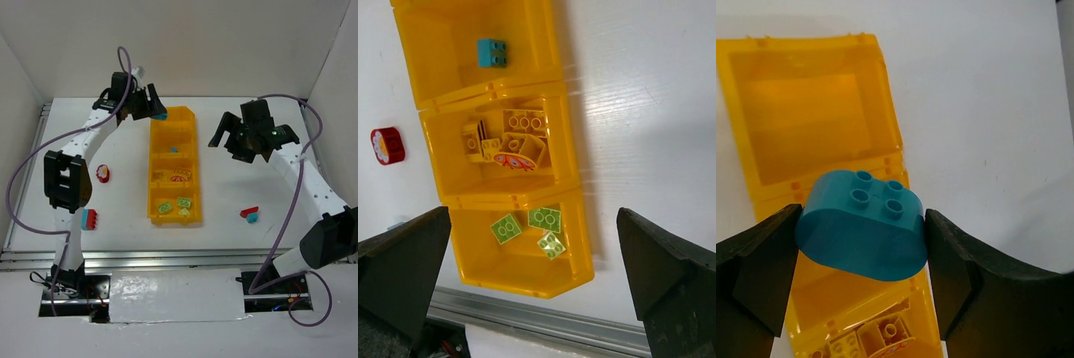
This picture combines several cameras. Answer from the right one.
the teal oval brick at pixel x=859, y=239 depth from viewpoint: 12.8 cm
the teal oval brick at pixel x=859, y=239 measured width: 5.4 cm
